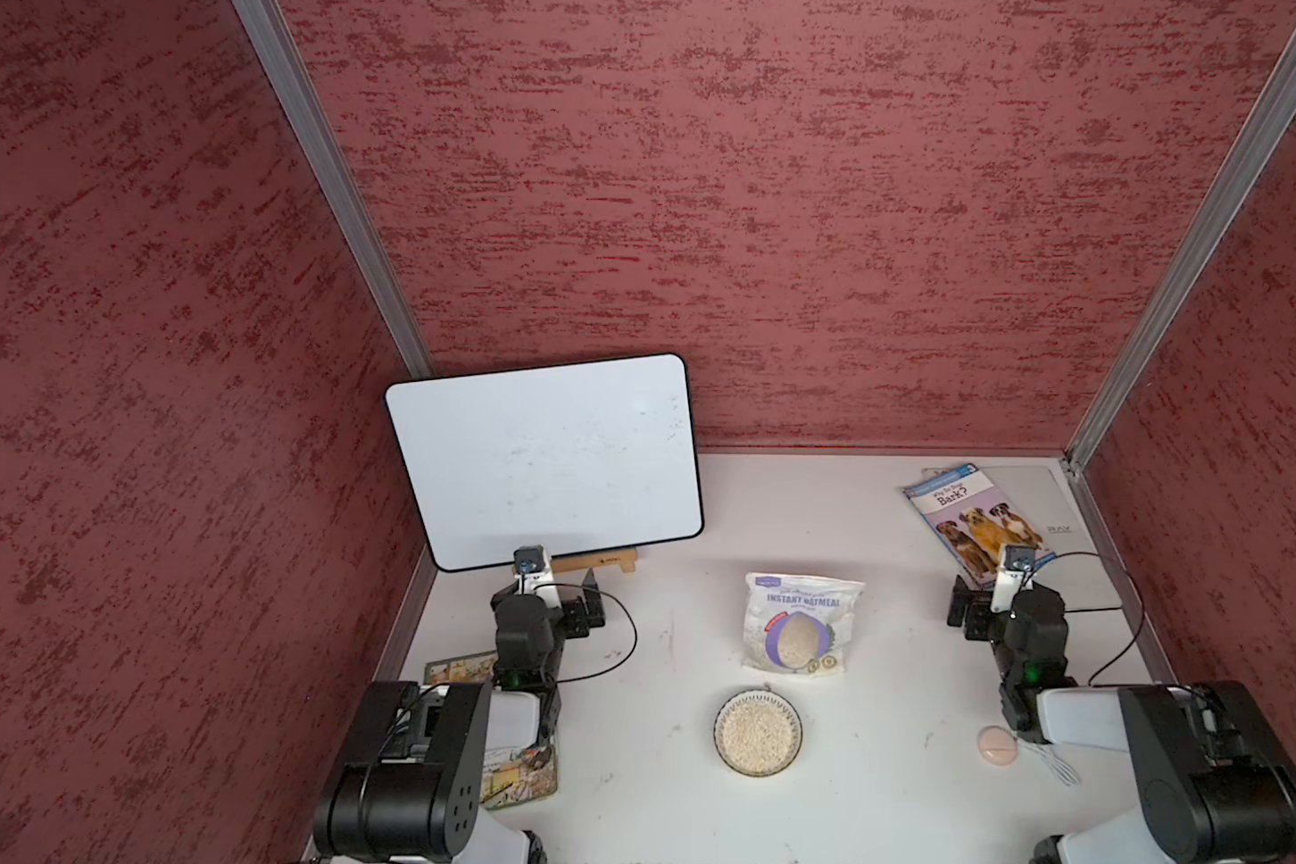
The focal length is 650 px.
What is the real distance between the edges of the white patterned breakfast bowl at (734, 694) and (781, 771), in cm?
11.4
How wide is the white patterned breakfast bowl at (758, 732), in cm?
11.7
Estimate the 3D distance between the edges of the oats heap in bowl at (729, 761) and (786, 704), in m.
0.105
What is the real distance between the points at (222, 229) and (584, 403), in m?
0.431
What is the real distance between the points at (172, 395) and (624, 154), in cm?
58.1
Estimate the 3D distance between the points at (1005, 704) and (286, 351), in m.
0.961
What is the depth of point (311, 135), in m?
0.819
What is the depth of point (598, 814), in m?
0.828
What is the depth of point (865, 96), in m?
0.797
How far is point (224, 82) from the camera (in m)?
0.699
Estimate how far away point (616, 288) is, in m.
1.003
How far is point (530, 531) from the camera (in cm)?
97.5
